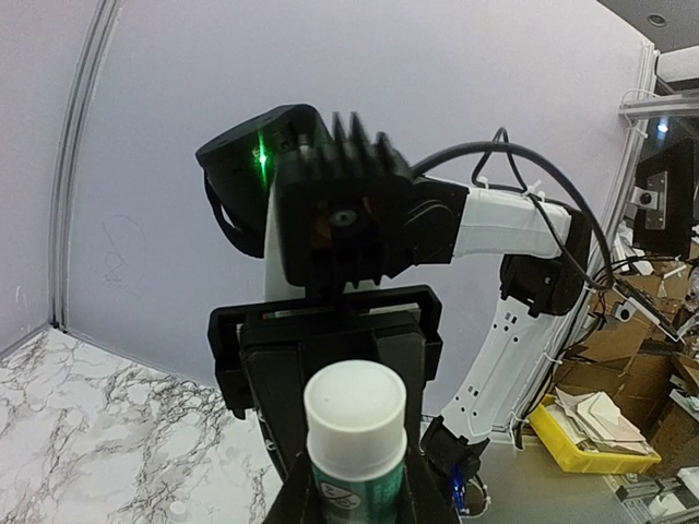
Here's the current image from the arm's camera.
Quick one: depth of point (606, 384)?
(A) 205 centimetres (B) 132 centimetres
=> A
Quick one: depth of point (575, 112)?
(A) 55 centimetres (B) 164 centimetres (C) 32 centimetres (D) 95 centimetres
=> A
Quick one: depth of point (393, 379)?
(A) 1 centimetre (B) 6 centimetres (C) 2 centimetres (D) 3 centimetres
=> B
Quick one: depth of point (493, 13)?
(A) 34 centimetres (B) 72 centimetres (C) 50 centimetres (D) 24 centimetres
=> C
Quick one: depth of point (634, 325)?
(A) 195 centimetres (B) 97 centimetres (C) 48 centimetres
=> A
